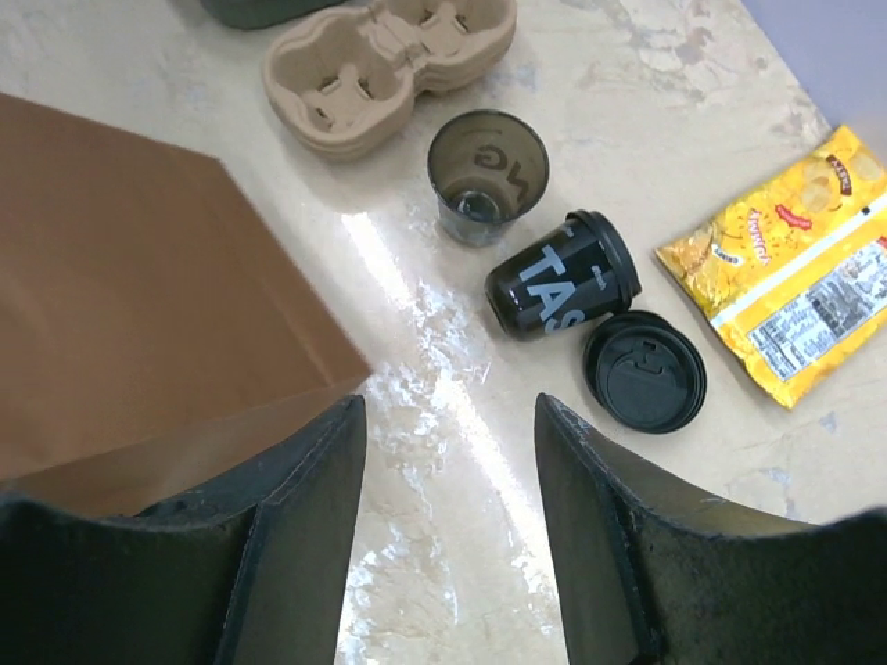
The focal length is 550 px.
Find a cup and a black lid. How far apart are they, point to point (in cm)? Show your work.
Cup: at (574, 277), depth: about 40.2 cm
Black lid: at (645, 370), depth: about 44.9 cm
Offset across the image: about 9.9 cm
Depth offset = 44.9 - 40.2 = 4.7 cm
Straight-line distance = sqrt(offset across the image^2 + depth offset^2) = sqrt(9.9^2 + 4.7^2) = 11.0 cm
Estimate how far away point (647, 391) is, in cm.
44.6
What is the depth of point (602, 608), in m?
0.082
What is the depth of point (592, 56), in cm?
52.5
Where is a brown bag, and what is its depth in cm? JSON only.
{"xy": [168, 342], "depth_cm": 25.3}
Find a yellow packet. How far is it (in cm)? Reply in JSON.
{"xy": [786, 270], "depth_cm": 47.0}
